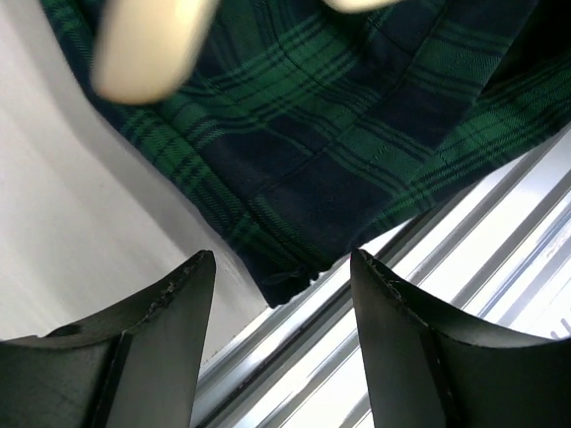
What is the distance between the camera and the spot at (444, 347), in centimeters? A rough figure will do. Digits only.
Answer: 6
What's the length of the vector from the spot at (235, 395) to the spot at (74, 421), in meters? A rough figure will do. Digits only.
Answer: 0.15
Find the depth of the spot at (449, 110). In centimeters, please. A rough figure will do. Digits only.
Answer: 17
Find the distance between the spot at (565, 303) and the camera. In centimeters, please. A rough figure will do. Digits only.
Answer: 23
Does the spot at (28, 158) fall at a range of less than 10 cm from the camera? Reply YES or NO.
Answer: NO
